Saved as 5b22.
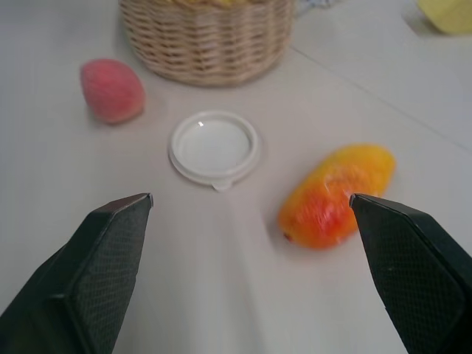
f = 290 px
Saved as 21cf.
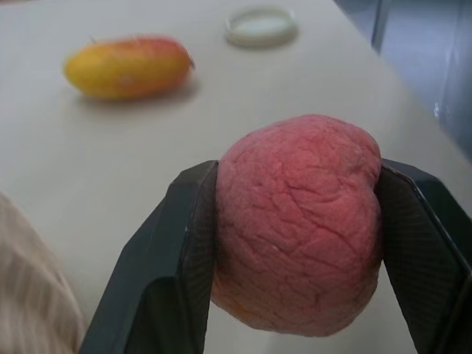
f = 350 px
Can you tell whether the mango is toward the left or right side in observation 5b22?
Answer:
right
